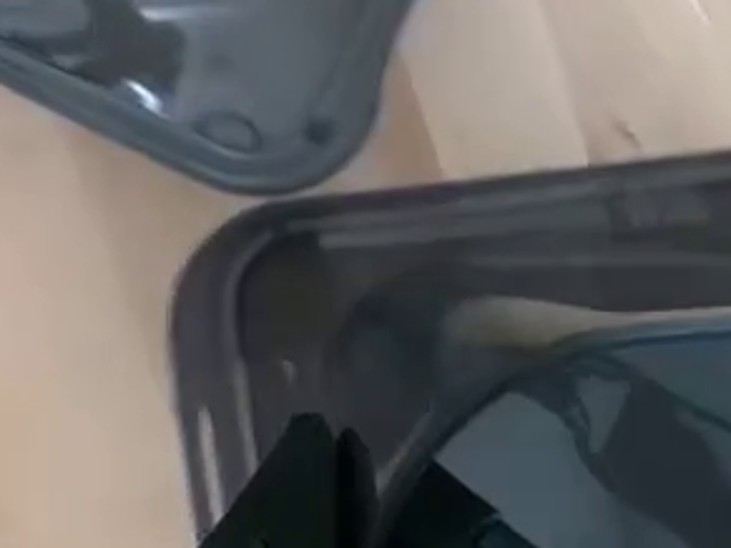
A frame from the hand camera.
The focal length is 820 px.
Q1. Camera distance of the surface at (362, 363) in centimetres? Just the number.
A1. 24

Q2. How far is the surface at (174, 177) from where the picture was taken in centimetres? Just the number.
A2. 23

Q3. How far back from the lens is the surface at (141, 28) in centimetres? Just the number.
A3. 22

